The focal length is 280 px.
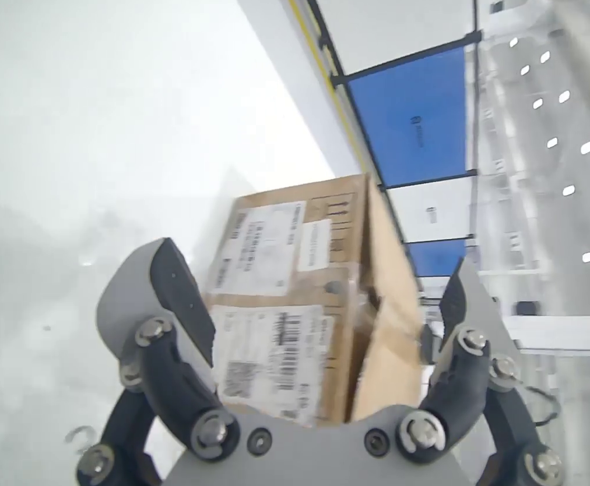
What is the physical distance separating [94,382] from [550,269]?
7258 millimetres

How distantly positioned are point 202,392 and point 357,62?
2664 mm

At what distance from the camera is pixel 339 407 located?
0.19 m

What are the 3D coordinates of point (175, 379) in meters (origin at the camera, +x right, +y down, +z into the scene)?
(-0.030, 0.034, 0.070)

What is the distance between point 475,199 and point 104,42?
3.70 m

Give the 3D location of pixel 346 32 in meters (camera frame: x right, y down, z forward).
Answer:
(0.381, -1.588, 2.038)

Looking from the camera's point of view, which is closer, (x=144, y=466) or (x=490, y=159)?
(x=144, y=466)

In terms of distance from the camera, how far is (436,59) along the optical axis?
2.00 meters

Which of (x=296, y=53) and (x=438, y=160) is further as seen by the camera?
(x=438, y=160)

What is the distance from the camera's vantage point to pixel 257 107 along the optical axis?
395 mm

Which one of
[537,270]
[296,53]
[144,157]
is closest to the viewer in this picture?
[144,157]

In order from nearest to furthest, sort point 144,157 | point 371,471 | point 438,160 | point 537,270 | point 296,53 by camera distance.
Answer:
point 371,471 < point 144,157 < point 296,53 < point 438,160 < point 537,270

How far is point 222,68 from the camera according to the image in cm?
33.9

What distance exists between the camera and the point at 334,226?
25.2 centimetres

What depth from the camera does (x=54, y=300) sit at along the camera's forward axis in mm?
187

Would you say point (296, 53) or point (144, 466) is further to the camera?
point (296, 53)

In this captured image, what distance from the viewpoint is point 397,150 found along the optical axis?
9.373 ft

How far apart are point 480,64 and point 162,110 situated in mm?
2610

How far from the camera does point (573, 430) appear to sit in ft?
14.65

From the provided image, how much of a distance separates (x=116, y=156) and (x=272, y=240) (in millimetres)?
147

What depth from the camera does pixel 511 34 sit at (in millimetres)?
5456

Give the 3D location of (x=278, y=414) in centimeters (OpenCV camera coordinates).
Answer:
(-1.3, 13.3, 21.2)

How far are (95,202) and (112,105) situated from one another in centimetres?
8.1
